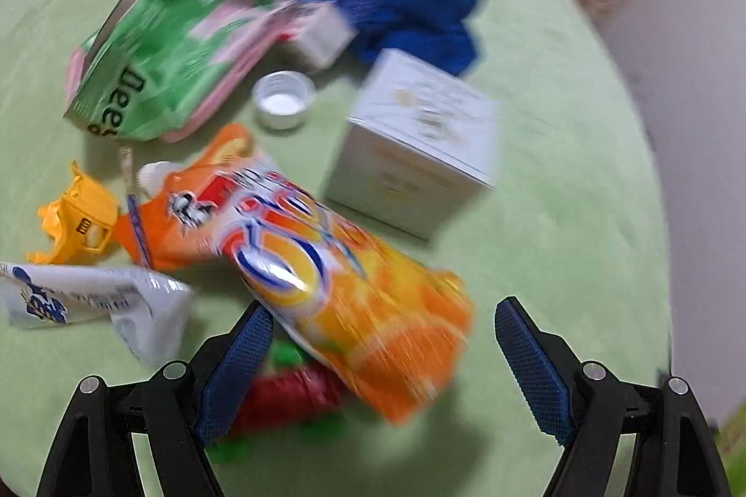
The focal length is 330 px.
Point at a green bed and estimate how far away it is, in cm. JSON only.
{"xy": [573, 300], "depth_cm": 18.9}
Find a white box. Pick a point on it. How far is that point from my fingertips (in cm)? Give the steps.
Where the fingertips would meet: pixel (385, 307), depth ≈ 13.1 cm
White box: pixel (416, 143), depth ≈ 11.2 cm
Ahead = object depth - fingertip depth = 11.2 - 13.1 = -1.9 cm
Right of the fingertips ≈ 1.1 cm
Down from the fingertips ≈ -6.1 cm
Straight-line distance = √(ahead² + right² + down²) = √((-1.9)² + 1.1² + (-6.1)²) = 6.5 cm
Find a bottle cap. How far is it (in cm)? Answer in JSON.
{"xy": [284, 100], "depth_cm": 17.4}
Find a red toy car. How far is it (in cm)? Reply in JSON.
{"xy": [286, 397], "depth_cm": 10.4}
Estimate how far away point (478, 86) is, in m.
0.25
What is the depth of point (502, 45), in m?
0.31
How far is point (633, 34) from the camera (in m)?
1.28
